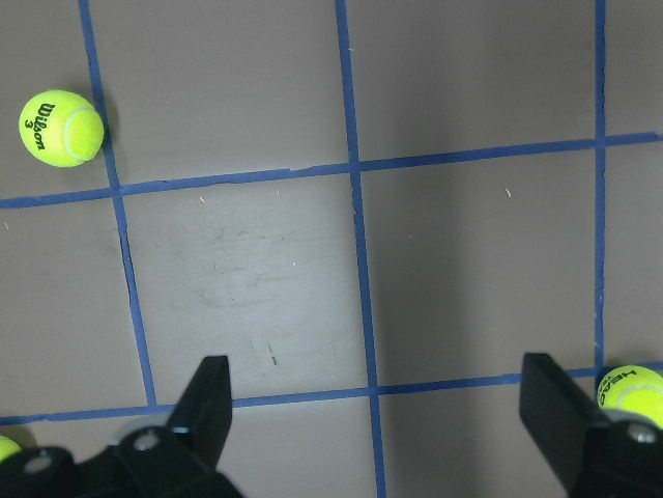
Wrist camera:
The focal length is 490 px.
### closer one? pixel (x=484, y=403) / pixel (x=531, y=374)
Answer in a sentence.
Pixel (x=531, y=374) is the nearer one.

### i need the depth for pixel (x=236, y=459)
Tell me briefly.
Depth: 0.536 meters.

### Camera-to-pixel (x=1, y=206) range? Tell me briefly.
Estimated at 0.484 meters.

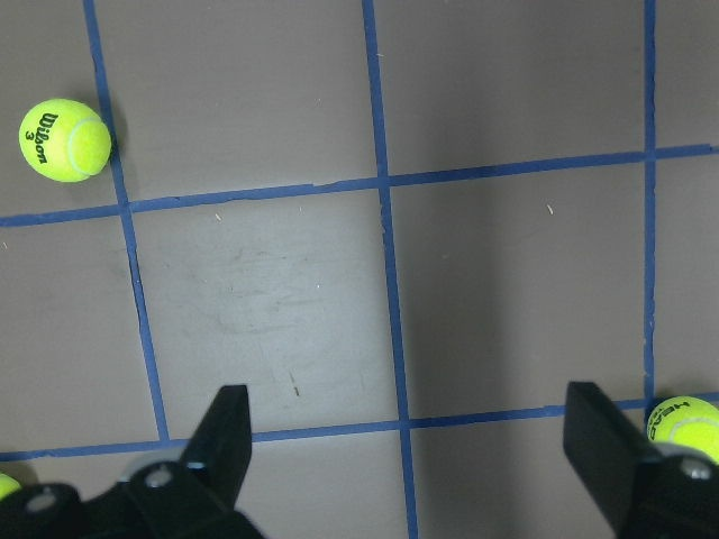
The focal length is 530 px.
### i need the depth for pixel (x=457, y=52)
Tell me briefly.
Depth: 0.453 meters.

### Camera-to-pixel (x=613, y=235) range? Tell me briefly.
Estimated at 0.482 meters.

